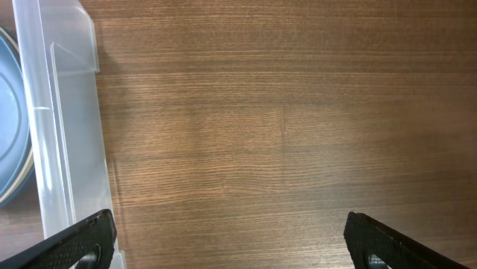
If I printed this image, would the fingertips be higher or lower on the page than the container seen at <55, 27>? The fingertips are lower in the image.
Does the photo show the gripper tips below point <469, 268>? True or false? False.
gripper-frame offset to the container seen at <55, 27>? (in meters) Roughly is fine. The TCP reaches the container seen at <55, 27> after a tool-frame translation of 0.13m to the left, 0.07m up and 0.11m forward.
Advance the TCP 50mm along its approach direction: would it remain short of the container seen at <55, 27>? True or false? True
